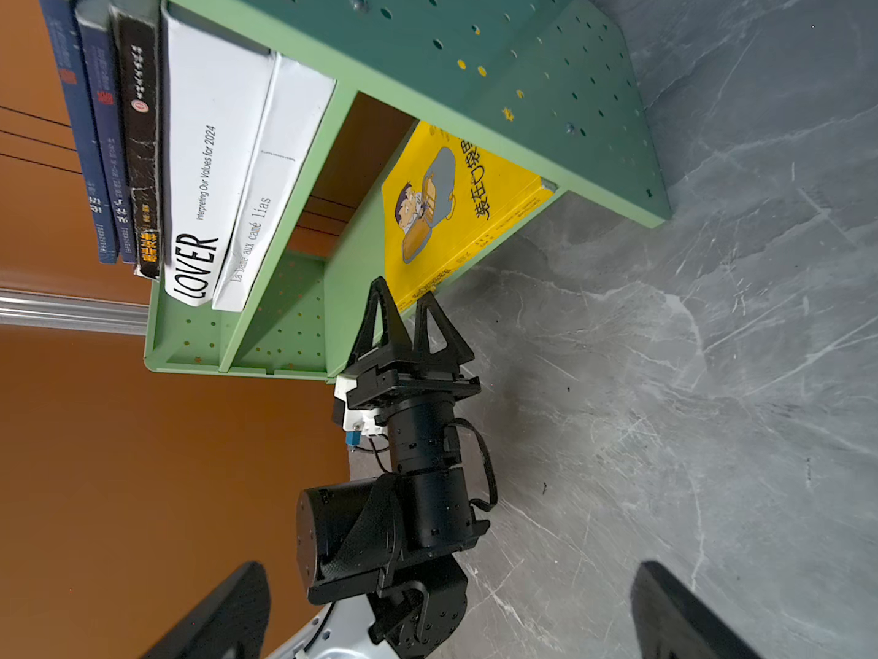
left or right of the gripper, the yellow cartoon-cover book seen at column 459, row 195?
The answer is right.
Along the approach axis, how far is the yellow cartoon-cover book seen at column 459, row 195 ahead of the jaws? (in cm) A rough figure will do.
Estimated 30 cm.
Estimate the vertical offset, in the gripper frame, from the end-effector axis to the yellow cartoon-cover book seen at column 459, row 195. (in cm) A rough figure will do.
Move 4 cm up.
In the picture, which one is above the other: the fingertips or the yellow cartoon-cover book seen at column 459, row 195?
In the picture, the yellow cartoon-cover book seen at column 459, row 195 is above the fingertips.
